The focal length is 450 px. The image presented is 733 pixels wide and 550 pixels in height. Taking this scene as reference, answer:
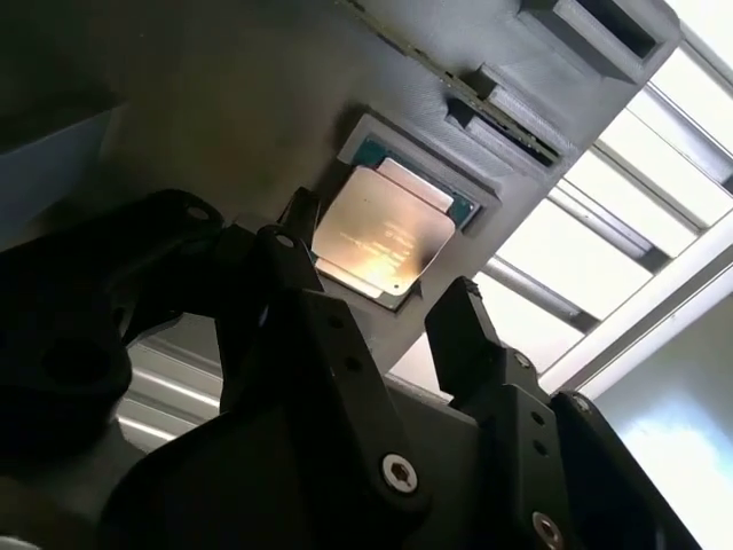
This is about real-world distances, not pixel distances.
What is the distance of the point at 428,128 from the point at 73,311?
0.403ft

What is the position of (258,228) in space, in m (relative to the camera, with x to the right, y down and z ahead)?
(-0.029, -0.012, 0.121)

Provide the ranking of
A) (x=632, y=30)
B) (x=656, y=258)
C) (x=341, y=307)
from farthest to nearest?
(x=656, y=258)
(x=632, y=30)
(x=341, y=307)

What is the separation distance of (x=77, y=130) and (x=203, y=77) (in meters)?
0.041

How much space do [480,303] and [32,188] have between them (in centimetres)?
13.2

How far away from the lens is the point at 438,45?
0.141 metres

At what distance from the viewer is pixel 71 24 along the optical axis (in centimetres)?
13.6

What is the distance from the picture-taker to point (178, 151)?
0.157 meters

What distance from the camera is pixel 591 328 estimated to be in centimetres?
21.3

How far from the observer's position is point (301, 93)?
14.8 centimetres

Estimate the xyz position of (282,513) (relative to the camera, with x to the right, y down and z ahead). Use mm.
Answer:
(-11, 32, 60)

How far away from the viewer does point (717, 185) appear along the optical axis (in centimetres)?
17.6

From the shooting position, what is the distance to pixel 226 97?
0.487 ft

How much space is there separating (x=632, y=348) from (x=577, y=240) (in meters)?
0.071

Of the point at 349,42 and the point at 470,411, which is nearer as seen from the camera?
the point at 470,411

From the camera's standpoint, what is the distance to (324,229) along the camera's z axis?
0.159 m

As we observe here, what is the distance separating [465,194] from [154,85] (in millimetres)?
109

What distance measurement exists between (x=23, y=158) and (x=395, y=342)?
14.8 centimetres

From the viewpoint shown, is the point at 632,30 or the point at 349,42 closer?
the point at 632,30

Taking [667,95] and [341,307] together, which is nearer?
[341,307]

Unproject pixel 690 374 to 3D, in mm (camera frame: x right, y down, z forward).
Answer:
(171, 53, 236)

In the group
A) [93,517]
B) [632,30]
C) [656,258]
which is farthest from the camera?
[656,258]

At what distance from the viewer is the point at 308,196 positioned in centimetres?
15.1
